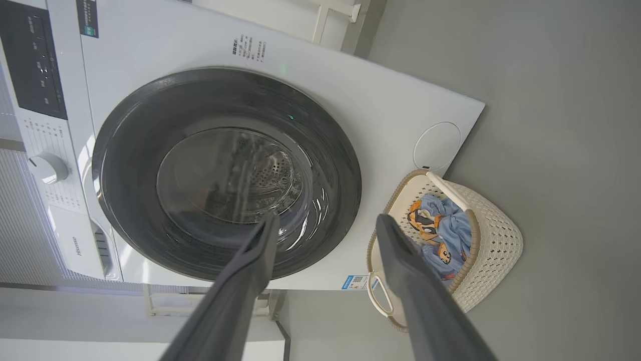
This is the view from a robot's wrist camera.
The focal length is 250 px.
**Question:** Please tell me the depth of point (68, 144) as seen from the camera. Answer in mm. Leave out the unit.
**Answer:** 392

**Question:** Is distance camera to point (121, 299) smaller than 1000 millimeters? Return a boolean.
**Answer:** false

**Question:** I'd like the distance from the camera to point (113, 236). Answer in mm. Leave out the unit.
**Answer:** 504

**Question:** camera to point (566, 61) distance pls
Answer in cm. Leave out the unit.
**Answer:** 37.2

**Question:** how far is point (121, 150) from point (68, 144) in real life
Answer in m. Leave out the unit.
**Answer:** 0.110

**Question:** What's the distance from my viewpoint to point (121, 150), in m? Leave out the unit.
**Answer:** 0.375

